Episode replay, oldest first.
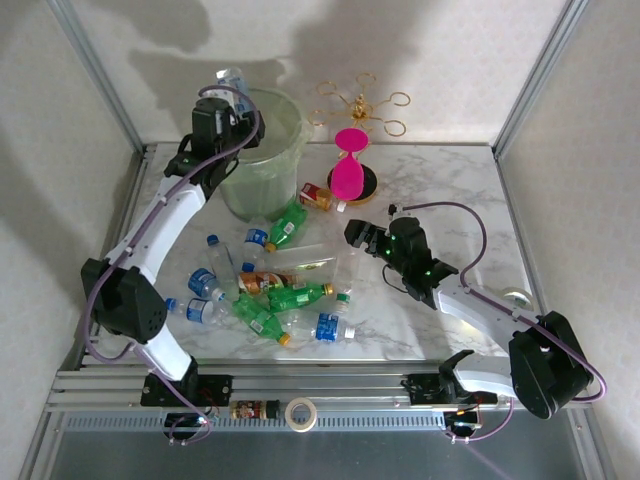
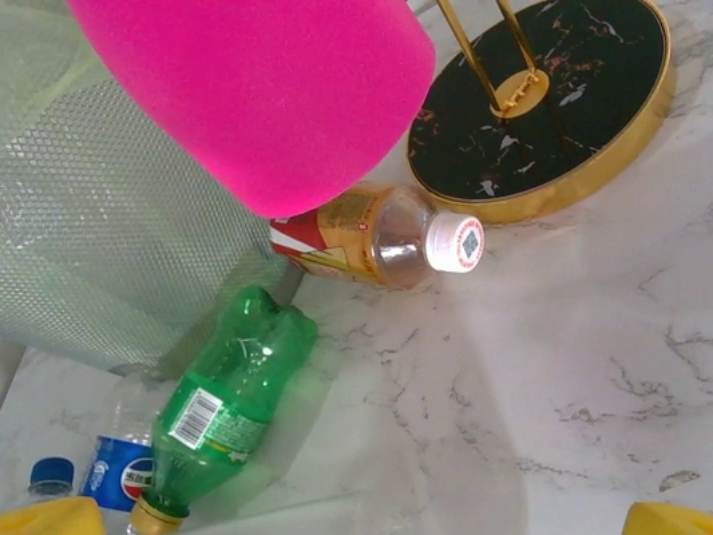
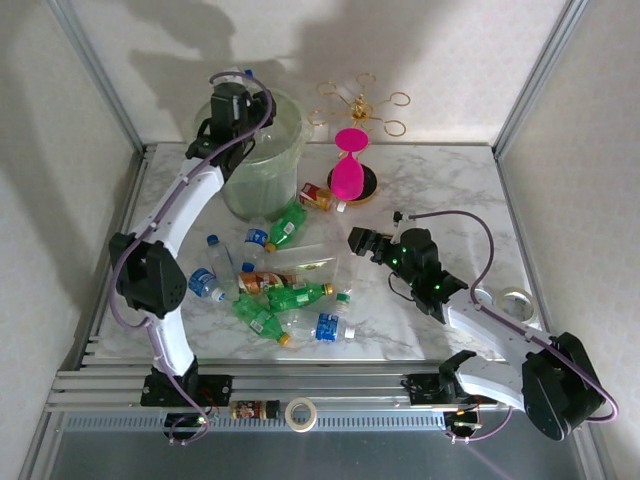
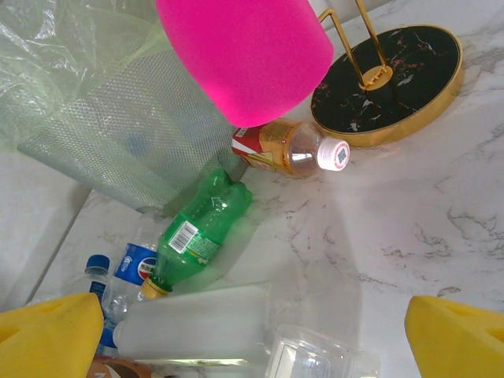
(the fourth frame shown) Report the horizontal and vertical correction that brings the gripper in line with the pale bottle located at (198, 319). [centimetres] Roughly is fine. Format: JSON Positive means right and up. {"right_cm": -5, "up_cm": -13}
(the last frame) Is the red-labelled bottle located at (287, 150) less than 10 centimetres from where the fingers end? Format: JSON {"value": false}
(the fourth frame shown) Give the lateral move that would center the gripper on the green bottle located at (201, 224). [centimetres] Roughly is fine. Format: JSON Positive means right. {"right_cm": -6}
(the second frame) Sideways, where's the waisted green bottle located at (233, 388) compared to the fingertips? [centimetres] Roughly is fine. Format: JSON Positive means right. {"right_cm": -8}
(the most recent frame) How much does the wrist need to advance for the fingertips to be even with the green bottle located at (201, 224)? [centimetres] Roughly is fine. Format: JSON {"value_cm": 21}
